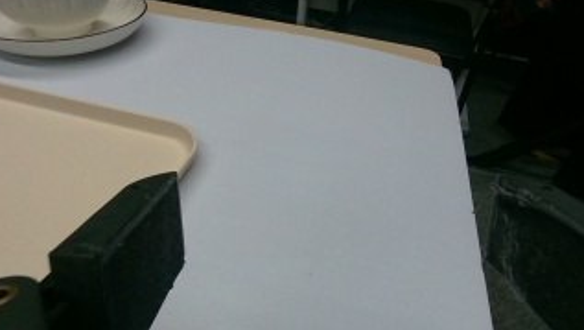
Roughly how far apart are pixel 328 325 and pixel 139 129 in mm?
216

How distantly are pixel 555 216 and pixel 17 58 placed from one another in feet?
1.599

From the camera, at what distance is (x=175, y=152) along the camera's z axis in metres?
0.312

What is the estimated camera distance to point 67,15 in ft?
1.324

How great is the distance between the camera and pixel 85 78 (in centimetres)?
39.4

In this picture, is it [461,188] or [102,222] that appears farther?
[461,188]

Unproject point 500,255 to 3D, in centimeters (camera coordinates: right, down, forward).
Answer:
(4.8, 2.1, 9.1)

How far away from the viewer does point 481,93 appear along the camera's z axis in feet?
5.656

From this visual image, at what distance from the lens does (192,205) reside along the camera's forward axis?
27.4 centimetres

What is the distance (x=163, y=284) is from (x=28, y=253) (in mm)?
193

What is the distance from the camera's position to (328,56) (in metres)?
0.475

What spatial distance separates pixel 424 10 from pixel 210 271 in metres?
1.315

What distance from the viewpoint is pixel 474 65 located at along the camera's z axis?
1.156 metres

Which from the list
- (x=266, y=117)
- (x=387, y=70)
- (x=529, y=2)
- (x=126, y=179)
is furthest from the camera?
(x=529, y=2)

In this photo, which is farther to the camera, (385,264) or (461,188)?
(461,188)

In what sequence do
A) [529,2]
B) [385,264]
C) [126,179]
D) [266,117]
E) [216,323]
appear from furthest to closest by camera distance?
[529,2], [266,117], [126,179], [385,264], [216,323]

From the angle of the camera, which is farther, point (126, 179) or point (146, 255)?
point (126, 179)

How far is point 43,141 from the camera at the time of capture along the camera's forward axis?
1.020ft

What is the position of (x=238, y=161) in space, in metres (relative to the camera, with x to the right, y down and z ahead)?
(-0.041, -0.003, 0.313)

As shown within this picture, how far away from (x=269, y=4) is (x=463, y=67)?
3.959ft

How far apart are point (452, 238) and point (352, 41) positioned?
36.7 cm

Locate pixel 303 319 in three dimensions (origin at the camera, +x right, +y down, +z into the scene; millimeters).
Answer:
(6, 83, 214)

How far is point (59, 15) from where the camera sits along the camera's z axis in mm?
400
